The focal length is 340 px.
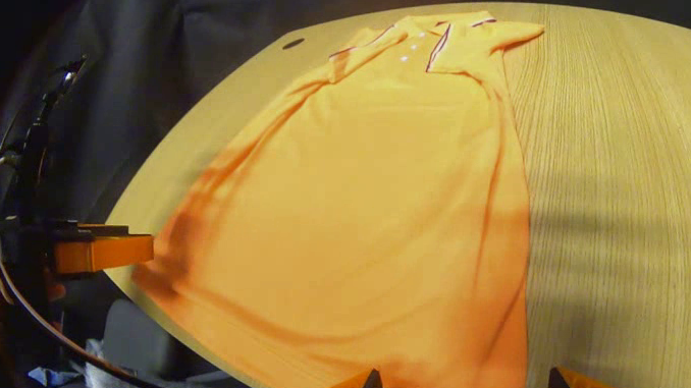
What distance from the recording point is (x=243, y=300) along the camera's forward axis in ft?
0.718

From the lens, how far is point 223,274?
0.798 ft

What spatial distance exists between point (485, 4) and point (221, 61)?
2.414 ft

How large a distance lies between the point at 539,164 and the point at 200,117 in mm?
571

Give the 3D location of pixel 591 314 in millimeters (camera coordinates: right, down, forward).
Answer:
(122, 68, 121)

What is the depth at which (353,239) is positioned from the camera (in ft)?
0.699

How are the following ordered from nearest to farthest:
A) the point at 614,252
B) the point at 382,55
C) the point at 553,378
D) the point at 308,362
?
the point at 553,378 → the point at 614,252 → the point at 308,362 → the point at 382,55

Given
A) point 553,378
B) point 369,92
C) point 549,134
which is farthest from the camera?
point 369,92

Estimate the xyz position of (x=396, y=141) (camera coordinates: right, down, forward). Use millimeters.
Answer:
(40, -49, 263)

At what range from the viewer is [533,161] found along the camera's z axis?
7.88 inches

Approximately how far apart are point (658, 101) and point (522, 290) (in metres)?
0.258

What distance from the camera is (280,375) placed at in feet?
0.568

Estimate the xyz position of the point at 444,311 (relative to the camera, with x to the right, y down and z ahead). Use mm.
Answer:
(50, 70, 157)

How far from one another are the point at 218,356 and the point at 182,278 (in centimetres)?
9.1

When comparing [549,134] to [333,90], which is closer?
[549,134]

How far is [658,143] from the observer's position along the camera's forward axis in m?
0.165

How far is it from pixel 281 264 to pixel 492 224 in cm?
14.5

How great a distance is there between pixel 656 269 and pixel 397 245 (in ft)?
0.520

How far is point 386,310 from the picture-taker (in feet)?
0.563

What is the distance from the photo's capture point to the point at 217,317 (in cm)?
22.0

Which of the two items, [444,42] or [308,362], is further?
[444,42]

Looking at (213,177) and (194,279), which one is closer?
(194,279)

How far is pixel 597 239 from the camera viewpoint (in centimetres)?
14.5
